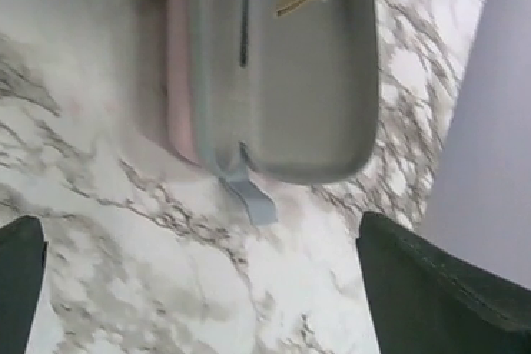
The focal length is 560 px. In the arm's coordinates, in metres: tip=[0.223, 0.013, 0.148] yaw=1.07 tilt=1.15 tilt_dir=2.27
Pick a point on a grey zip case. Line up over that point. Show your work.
Grey zip case: pixel (311, 62)
Spot straight below the gripper: (18, 230)
Error right in the picture: about 0.174 m
Error up in the picture: about 0.107 m
Picture right, in the arm's axes = (cos(yaw), sin(yaw)) = (cos(1.07), sin(1.07)) = (0.480, 0.877)
Picture up, in the arm's axes = (-sin(yaw), cos(yaw)) = (-0.877, 0.480)
Move = error right * picture right + error up * picture up = 0.174 * (0.480, 0.877) + 0.107 * (-0.877, 0.480) = (-0.010, 0.204) m
New position = tip + move = (0.223, 0.013) + (-0.010, 0.204) = (0.213, 0.217) m
Length of the move = sqrt((-0.010)^2 + 0.204^2) = 0.204 m
Already lined up (within 0.02 m)? 0.204 >= 0.02, so no
